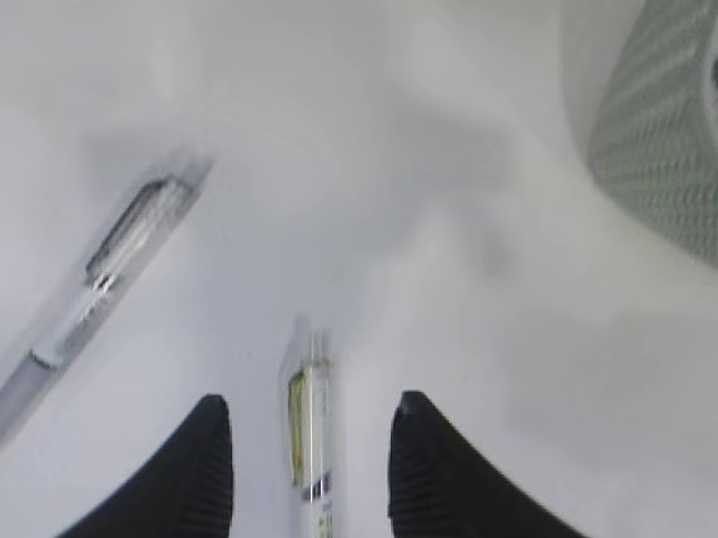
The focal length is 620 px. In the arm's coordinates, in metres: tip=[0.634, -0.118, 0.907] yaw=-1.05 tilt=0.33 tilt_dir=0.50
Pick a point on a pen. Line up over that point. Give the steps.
Pen: pixel (164, 202)
Where the gripper would land: (300, 318)
Gap right in the image ≈ -0.050 m
Gap up in the image ≈ 0.044 m
Image right, in the arm's axes = (cos(yaw), sin(yaw)) = (cos(-1.05), sin(-1.05)) = (0.498, -0.867)
Image up, in the arm's axes = (-sin(yaw), cos(yaw)) = (0.867, 0.498)
Move = gap right * image right + gap up * image up = -0.050 * (0.498, -0.867) + 0.044 * (0.867, 0.498) = (0.013, 0.065) m
New position = tip + move = (0.634, -0.118) + (0.013, 0.065) = (0.647, -0.053) m
Length of the move = sqrt(0.013^2 + 0.065^2) = 0.066 m
Lined up before moving (within 0.02 m)? 0.066 >= 0.02, so no
